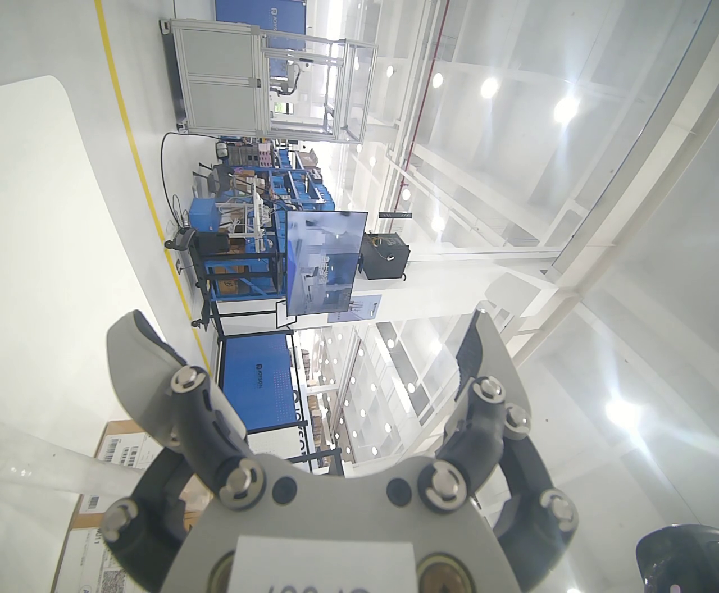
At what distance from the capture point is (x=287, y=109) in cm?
390.6

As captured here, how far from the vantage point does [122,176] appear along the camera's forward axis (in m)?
1.629

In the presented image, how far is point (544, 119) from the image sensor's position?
313.6 cm

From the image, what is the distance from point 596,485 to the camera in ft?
11.285

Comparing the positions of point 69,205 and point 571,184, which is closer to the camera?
point 69,205

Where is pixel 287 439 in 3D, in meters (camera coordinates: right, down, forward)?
(-0.661, 1.641, 3.156)

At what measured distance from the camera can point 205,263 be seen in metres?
2.953

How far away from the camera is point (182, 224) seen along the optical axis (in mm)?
2739

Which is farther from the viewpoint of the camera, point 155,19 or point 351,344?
point 351,344

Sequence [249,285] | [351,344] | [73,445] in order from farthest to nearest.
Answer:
[351,344] → [249,285] → [73,445]

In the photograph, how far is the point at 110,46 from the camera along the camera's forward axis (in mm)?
1396

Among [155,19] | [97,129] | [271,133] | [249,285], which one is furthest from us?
[249,285]

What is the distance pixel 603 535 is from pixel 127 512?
18.818 ft

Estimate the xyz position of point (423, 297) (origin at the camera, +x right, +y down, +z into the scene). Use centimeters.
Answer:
(127.4, -6.8, 430.3)

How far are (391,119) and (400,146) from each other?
0.539m

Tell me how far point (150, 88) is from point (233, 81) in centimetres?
82.5

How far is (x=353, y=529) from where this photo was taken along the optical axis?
5.3 cm

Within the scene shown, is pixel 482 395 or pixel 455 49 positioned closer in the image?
pixel 482 395

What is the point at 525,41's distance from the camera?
303.8cm

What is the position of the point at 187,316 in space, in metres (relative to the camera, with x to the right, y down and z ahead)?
(-1.623, 0.154, 2.766)

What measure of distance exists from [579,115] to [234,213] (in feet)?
14.319

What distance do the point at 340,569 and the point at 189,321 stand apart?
3195 mm

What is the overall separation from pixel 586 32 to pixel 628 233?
7.861ft
